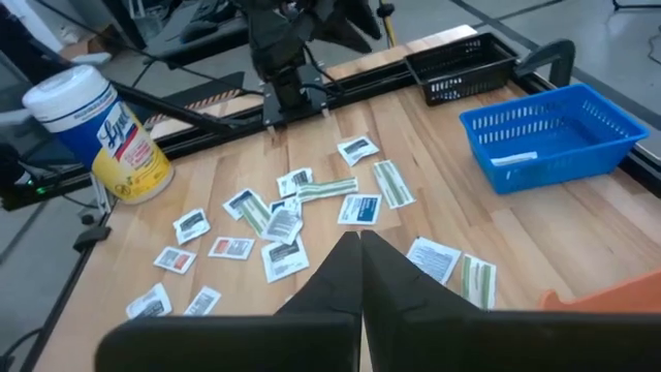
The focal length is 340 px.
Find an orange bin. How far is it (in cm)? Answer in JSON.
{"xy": [634, 296], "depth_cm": 25.0}
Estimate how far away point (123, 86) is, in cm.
55.3
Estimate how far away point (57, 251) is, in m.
1.952
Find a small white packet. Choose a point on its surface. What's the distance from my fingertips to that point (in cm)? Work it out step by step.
Where the fingertips would meet: at (360, 244), depth ≈ 10.9 cm
Small white packet: at (152, 305), depth ≈ 41.2 cm
Forward = object depth - fingertip depth = 41.2 - 10.9 = 30.3 cm
Right of the fingertips ≈ -22.8 cm
Down from the fingertips ≈ 12.7 cm
Straight-line distance = sqrt(forward^2 + right^2 + down^2) = sqrt(30.3^2 + (-22.8)^2 + 12.7^2) = 40.0 cm
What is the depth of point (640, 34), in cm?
195.0
